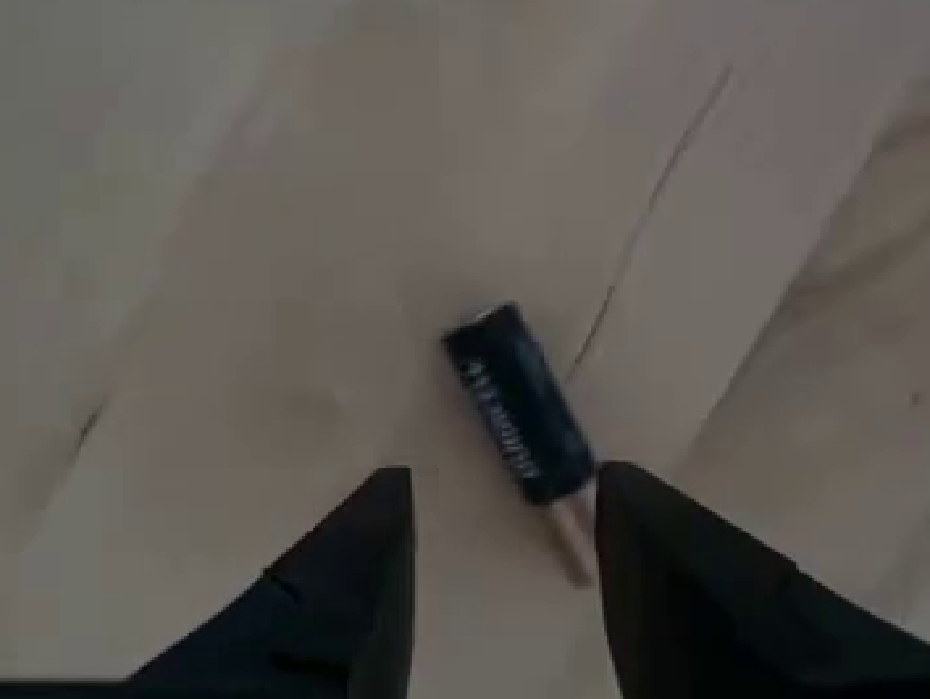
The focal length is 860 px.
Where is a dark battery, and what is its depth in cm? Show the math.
Pixel: (492, 350)
Endpoints: (474, 316), (569, 495)
Apparent span = sqrt((569 - 474)^2 + (495 - 316)^2) = 203 px
True span: about 3.5 cm
Distance from the camera = focal length * true span / apparent span = 860 * 3.5 / 203 = 14.8 cm
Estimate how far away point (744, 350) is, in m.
0.15
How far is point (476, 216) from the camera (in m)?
0.15
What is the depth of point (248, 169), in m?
0.15
